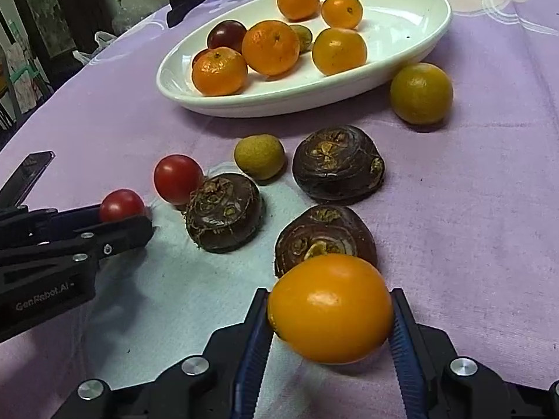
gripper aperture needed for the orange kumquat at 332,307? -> 3.6 cm
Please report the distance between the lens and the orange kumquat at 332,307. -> 10.0 cm
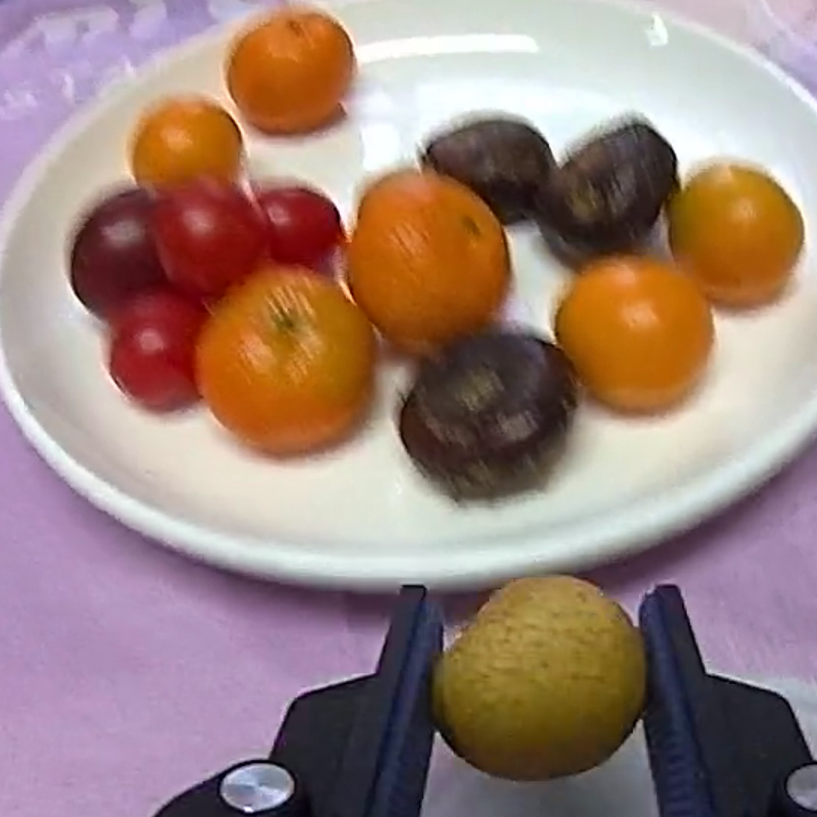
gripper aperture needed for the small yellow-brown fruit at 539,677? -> 2.7 cm
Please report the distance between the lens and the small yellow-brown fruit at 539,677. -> 10.4 cm
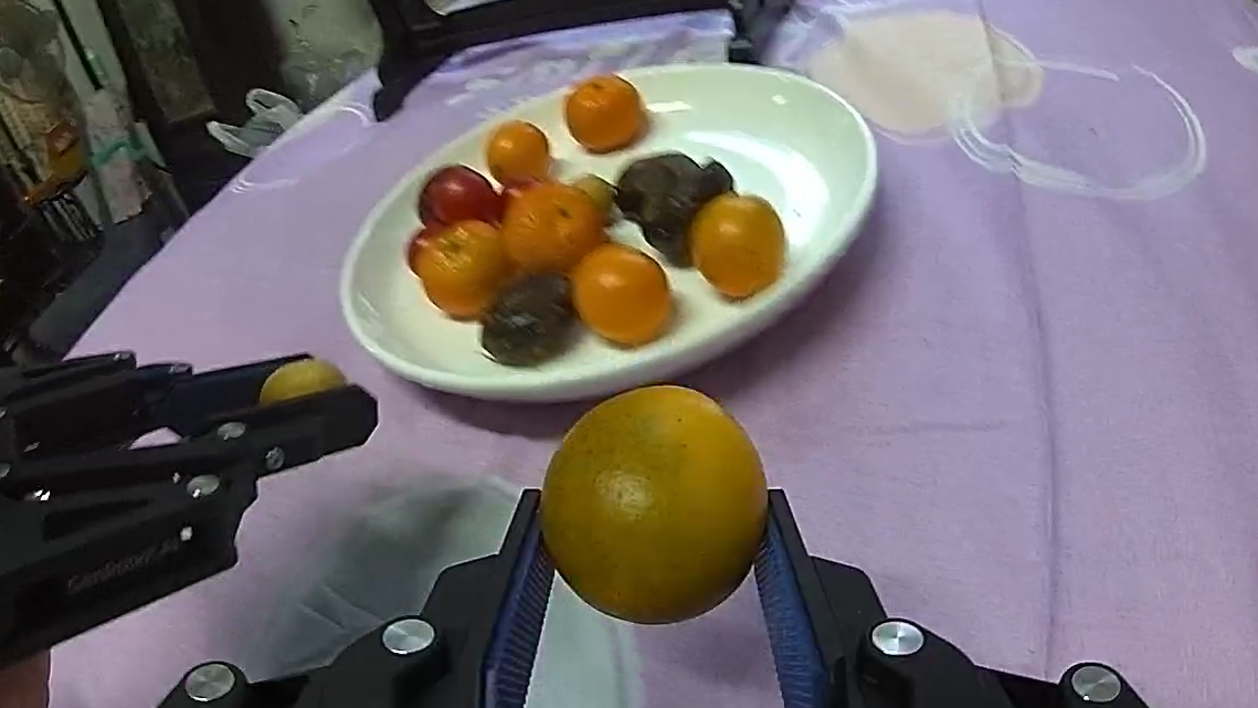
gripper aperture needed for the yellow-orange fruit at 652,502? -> 3.6 cm
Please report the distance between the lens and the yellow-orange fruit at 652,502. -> 9.8 cm
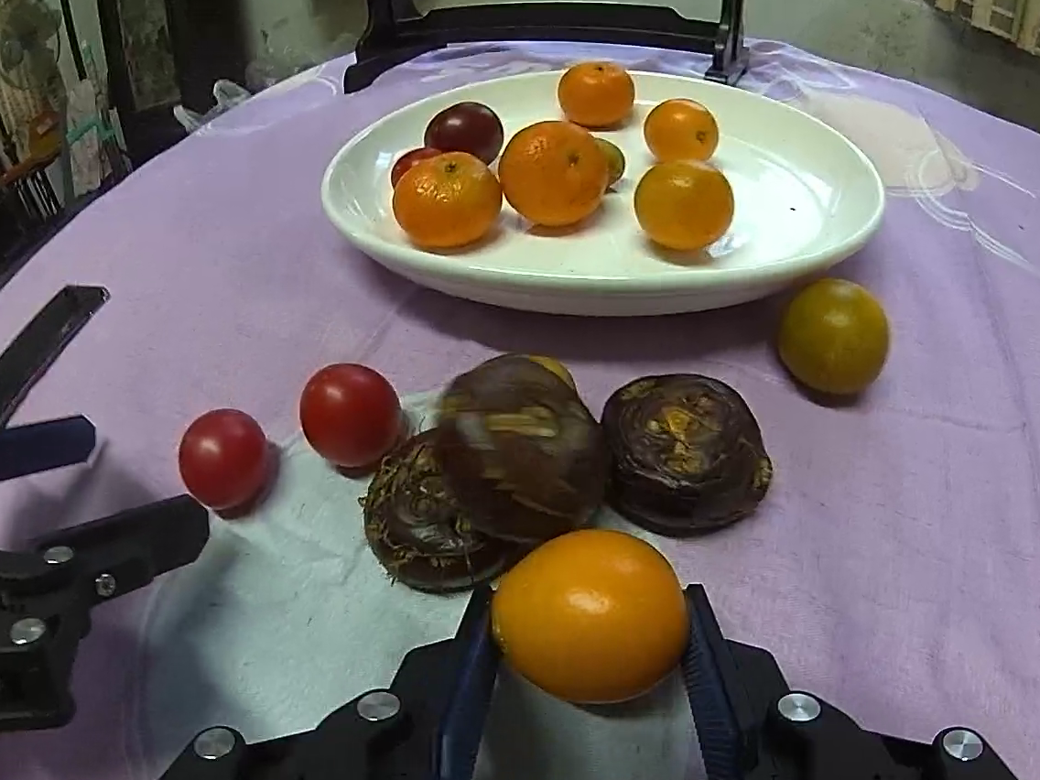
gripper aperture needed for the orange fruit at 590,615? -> 3.8 cm
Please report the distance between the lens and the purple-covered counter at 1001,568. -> 13.4 cm
